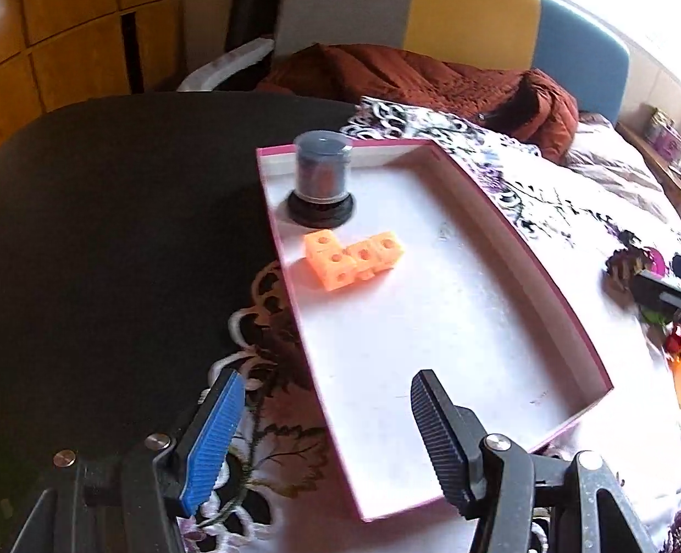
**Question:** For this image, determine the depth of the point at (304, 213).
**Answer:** Roughly 262 mm.

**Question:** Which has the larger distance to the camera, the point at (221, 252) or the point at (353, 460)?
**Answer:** The point at (221, 252) is farther.

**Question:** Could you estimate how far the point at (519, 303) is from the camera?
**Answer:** The point at (519, 303) sits about 238 mm away.

